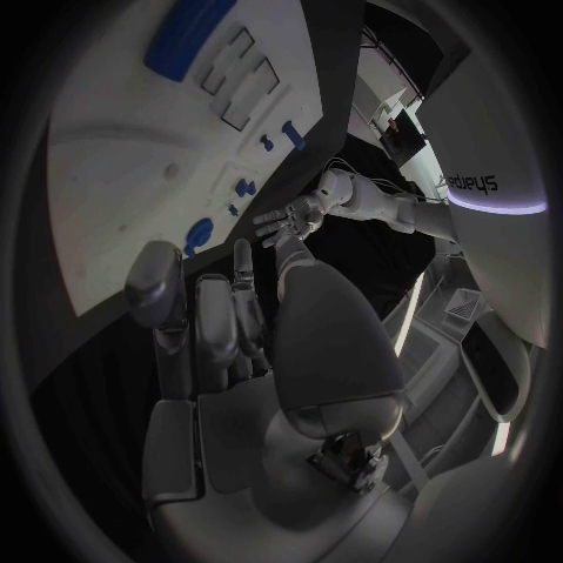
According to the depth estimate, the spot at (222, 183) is 234 millimetres from the camera.
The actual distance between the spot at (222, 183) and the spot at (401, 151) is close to 1844 millimetres.
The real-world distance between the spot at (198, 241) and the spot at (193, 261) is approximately 115 millimetres.
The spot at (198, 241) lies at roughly 276 millimetres from the camera.
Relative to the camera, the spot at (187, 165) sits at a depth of 141 millimetres.
